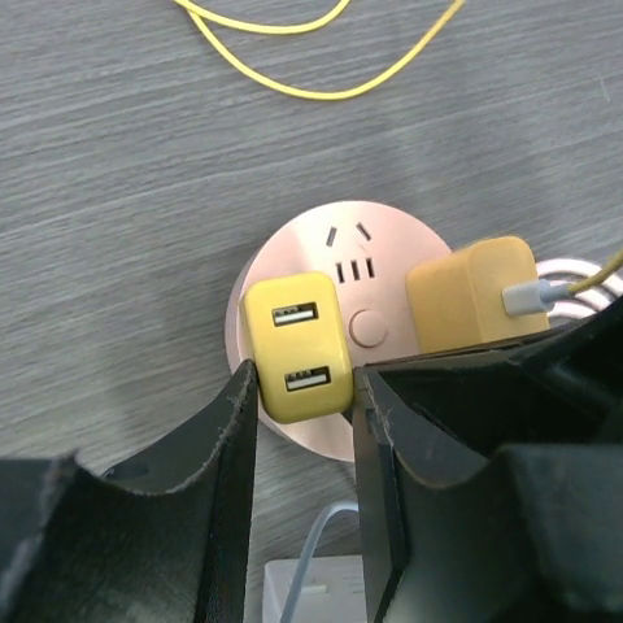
Does the yellow plug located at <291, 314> measure more than 5 cm in width? Answer yes or no.
no

How far should the yellow plug located at <291, 314> move left/right, up/down and forward/back, in the camera's frame, to reach where the round pink socket located at <366, 243> is? Answer in cm.
2.5 to the right / 2.7 up / 5.7 forward

